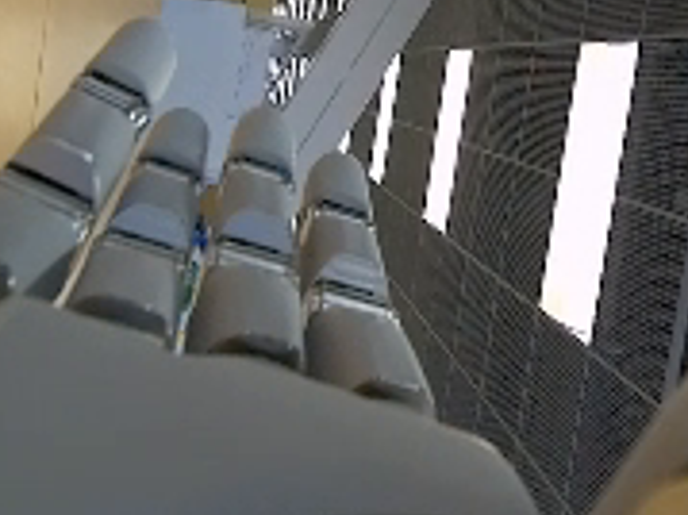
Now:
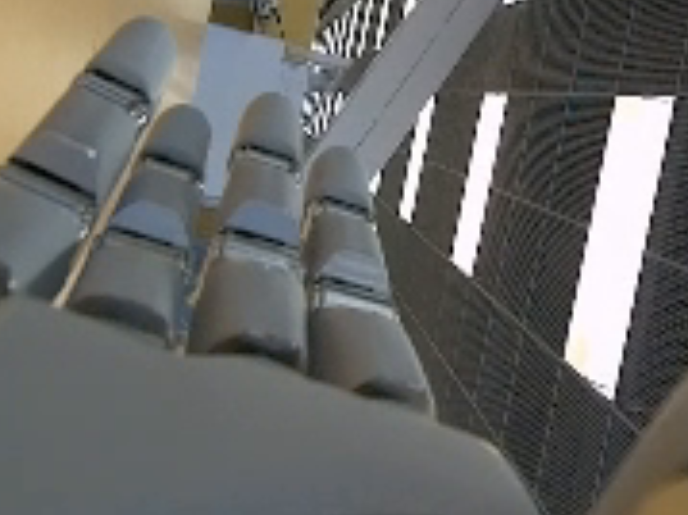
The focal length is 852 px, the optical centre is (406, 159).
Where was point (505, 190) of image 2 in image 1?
[474, 144]
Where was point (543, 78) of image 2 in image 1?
[508, 30]
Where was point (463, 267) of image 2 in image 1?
[435, 222]
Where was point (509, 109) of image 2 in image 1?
[475, 63]
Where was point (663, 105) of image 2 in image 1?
[627, 51]
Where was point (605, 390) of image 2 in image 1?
[582, 335]
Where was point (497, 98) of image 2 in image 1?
[463, 52]
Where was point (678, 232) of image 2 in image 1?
[647, 175]
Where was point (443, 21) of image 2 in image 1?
out of view
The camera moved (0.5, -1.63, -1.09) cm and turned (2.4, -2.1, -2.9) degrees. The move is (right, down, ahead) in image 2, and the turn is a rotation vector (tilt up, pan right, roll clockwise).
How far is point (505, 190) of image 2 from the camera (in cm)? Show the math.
In image 1: (474, 144)
Lens distortion: small
With the camera's turn undone = (474, 144) rotated by (-2.4, 2.1, 2.9) degrees = (505, 184)
Disparity in y = 184 − 190 = -6 px, too small to triangulate
Depth by eye ≈ 605.2 cm
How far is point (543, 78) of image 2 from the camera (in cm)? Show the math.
In image 1: (508, 30)
Lens distortion: small, but non-square pixels can throw off triangulation
Depth by eye ≈ 573.1 cm
